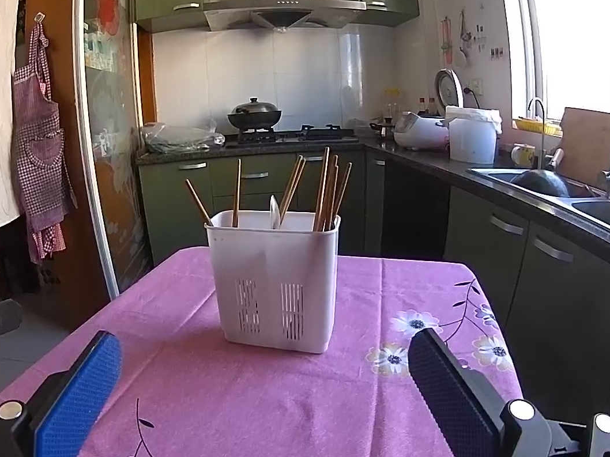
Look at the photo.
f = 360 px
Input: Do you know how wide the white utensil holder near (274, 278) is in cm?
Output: approx. 13.8 centimeters
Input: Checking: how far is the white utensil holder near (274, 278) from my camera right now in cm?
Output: approx. 38.2 centimeters
